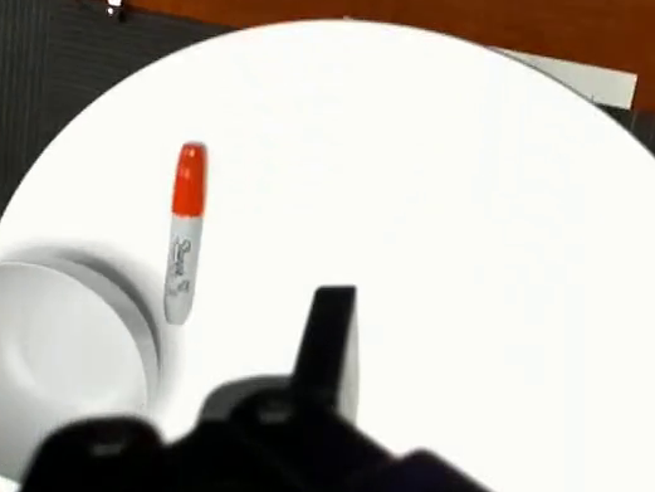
**For this image, determine the depth of the point at <395, 422>. [cm] Format: JSON**
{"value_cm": 69.9}

**How far does the camera sit from the point at <110, 229>? [cm] Format: JSON**
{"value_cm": 70.2}

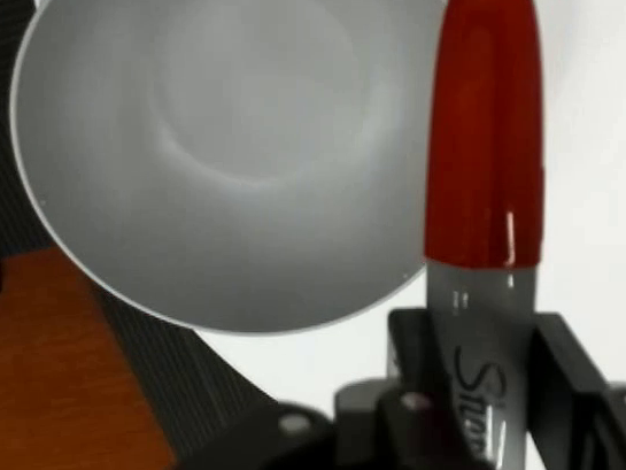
**For this image, determine the depth of the red cap seen at <485, 124>. [cm] Format: JSON**
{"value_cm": 15.0}

**How far does the camera sit from the grey bowl seen at <245, 110>? [cm] Format: JSON**
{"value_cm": 37.2}

